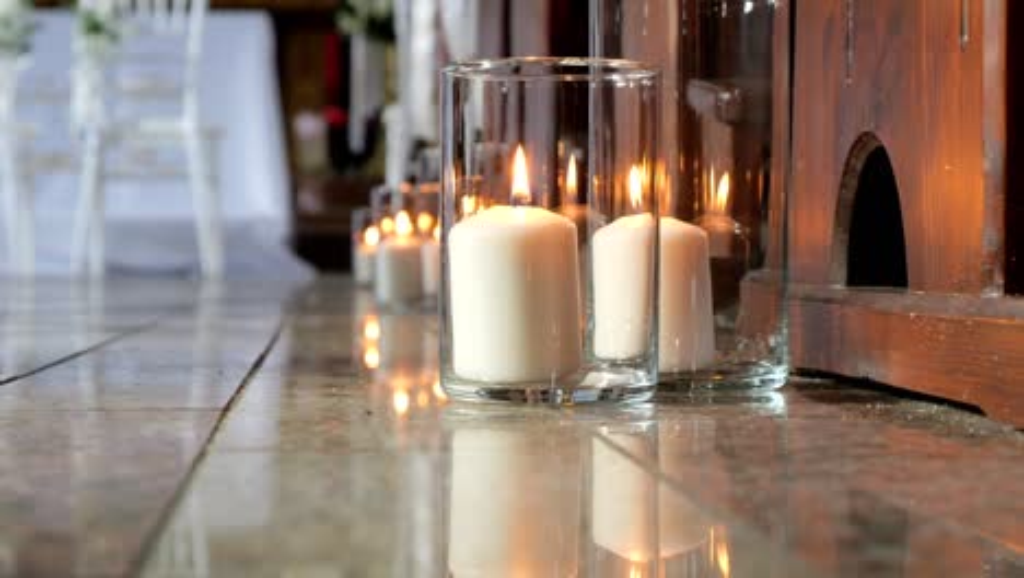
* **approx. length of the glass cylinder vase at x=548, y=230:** 0.2 m
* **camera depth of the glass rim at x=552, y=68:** 1.3 m
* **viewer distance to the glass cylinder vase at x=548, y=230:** 1.3 m
